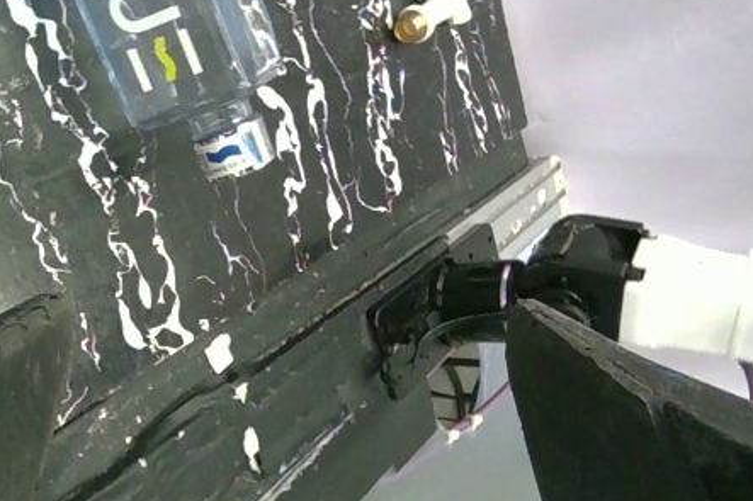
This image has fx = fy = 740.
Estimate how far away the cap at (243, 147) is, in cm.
33.5
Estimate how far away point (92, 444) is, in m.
0.336
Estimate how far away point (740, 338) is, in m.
0.437
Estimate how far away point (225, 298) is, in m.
0.402
